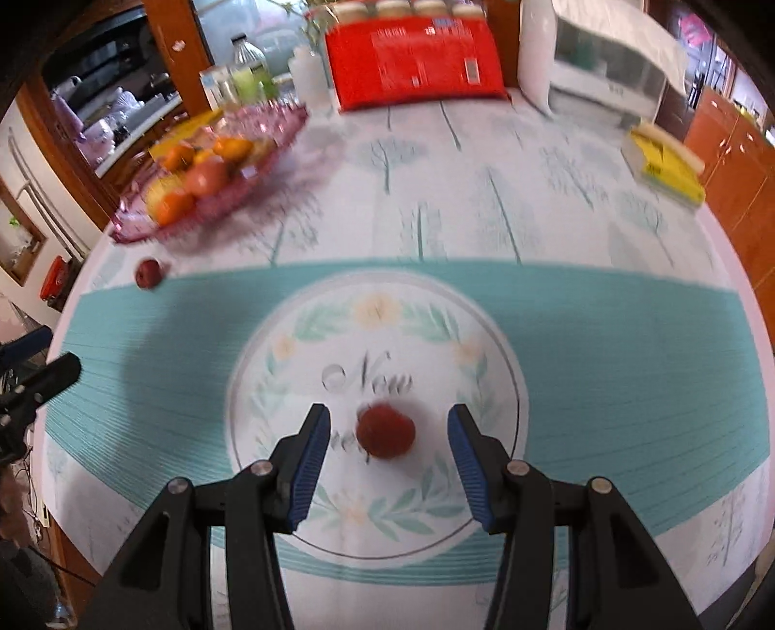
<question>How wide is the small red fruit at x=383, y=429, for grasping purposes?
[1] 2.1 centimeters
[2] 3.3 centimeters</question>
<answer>2</answer>
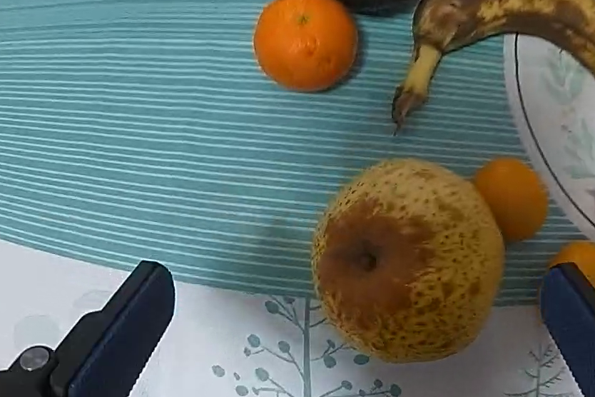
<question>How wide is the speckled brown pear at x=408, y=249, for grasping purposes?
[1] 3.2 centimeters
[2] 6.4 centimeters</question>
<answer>2</answer>
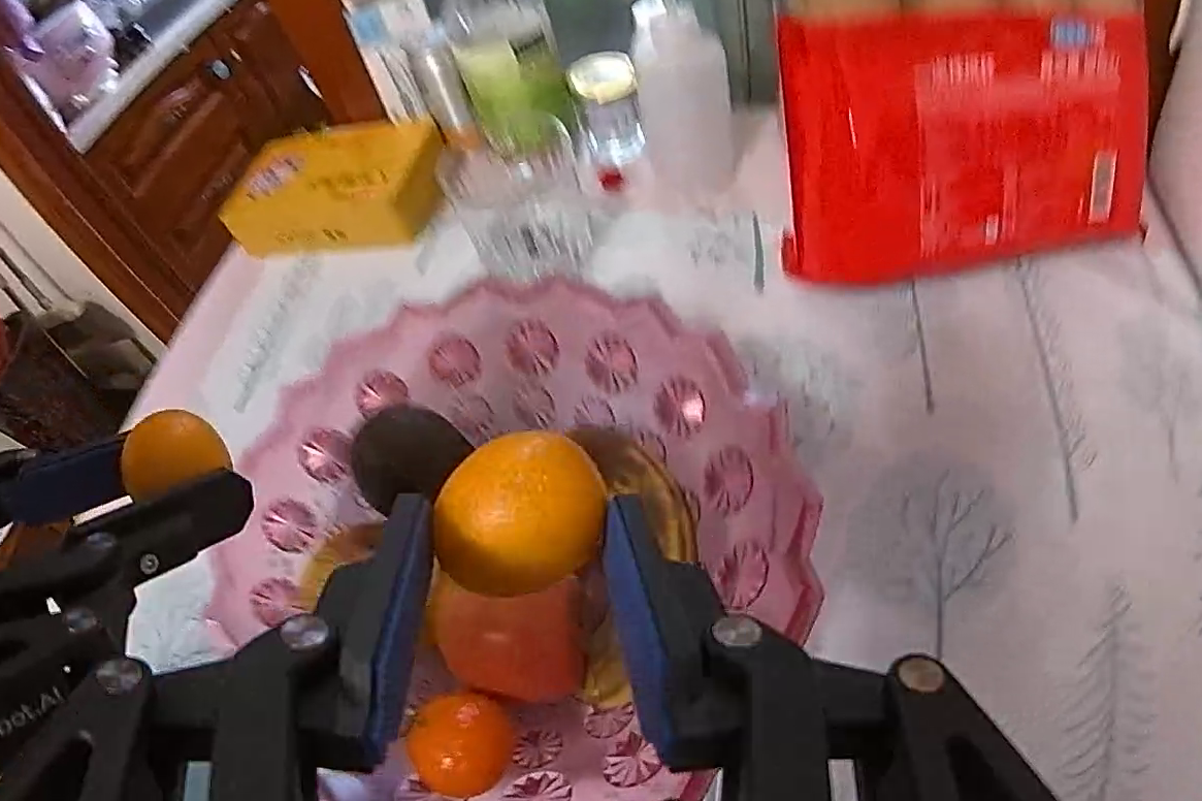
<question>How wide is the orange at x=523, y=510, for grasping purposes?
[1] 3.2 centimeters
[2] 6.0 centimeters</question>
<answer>1</answer>
